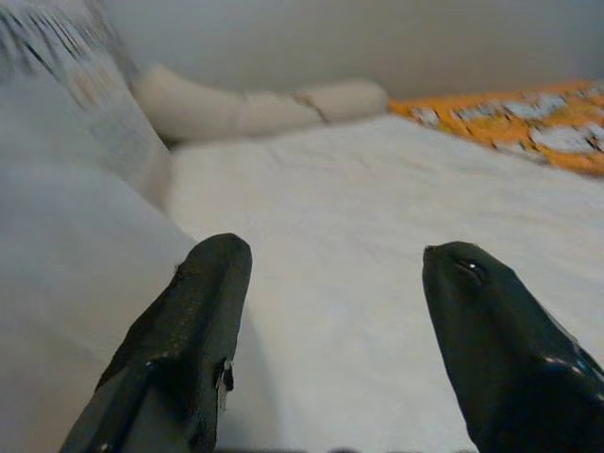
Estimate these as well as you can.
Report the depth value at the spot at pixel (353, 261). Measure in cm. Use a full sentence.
From the lens, the spot at pixel (353, 261) is about 50.8 cm away.

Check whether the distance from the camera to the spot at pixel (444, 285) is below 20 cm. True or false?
True

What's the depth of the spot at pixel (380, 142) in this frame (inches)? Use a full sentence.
Looking through the camera, the spot at pixel (380, 142) is about 37.7 in away.

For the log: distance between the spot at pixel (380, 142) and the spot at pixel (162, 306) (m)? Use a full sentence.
Between the spot at pixel (380, 142) and the spot at pixel (162, 306), the distance is 0.941 m.

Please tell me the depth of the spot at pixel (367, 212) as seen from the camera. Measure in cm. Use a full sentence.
The distance between the lens and the spot at pixel (367, 212) is 63.6 cm.

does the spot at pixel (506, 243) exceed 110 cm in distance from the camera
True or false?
False

